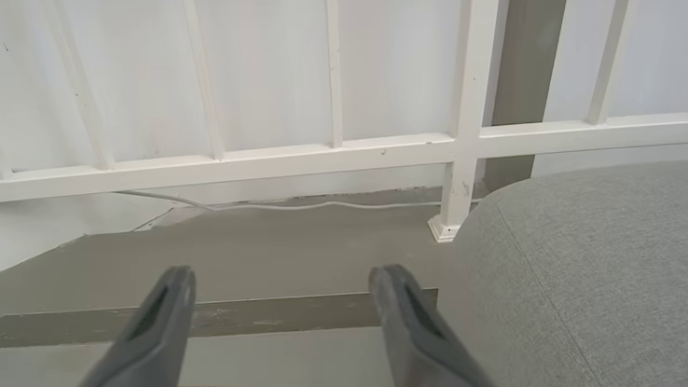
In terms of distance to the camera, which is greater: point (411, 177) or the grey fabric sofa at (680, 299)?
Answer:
I'd go with point (411, 177).
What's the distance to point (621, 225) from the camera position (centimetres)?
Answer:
Roughly 38.9 centimetres from the viewpoint.
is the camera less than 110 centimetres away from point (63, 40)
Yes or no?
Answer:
yes
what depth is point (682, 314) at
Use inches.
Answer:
The depth is 11.8 inches.
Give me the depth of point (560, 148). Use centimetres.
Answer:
It's about 80.3 centimetres away.
